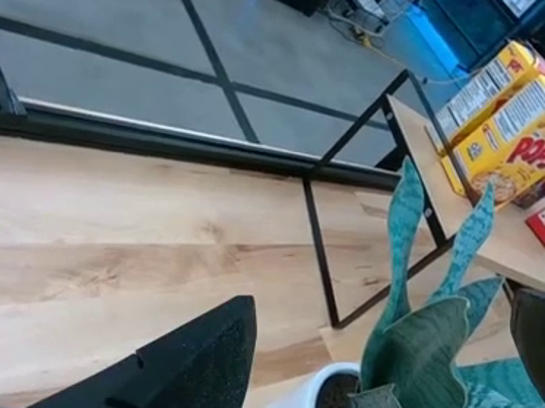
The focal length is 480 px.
- How far off are the gripper fingertips from the plant at <415, 360> (centimeters)?
= 13
